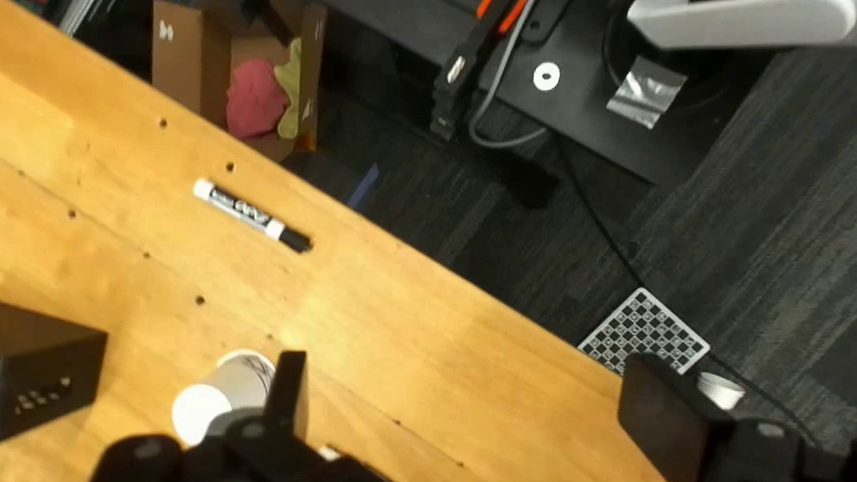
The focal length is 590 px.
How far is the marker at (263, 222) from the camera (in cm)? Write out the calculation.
Physical size ≈ 12.6 cm
Edges: (194, 184), (310, 248)
Size in the image = √((310 − 194)² + (248 − 184)²) = 132 px
Depth = focal length × physical size / size in the image = 590 × 12.6 / 132 = 56.3 cm
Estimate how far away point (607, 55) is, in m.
0.457
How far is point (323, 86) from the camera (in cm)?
152.7
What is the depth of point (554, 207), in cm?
145.4
